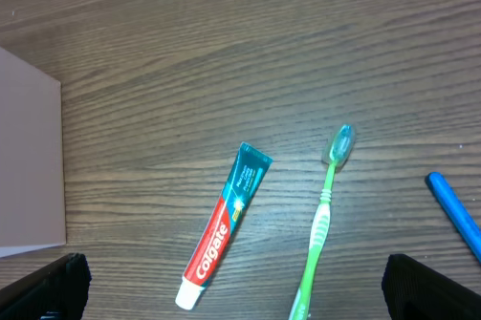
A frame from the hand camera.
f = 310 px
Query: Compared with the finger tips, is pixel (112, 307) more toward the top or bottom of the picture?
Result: bottom
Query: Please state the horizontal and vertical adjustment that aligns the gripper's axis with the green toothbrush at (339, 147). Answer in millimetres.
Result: right: 86 millimetres, down: 24 millimetres
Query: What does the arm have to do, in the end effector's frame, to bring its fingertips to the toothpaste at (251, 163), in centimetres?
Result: right: 1.7 centimetres, down: 4.4 centimetres, forward: 17.2 centimetres
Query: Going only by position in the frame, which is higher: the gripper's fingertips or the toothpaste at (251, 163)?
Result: the toothpaste at (251, 163)
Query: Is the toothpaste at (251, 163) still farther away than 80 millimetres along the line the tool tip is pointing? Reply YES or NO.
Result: YES
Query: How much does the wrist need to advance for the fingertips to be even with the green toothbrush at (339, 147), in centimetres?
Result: 15.9 centimetres
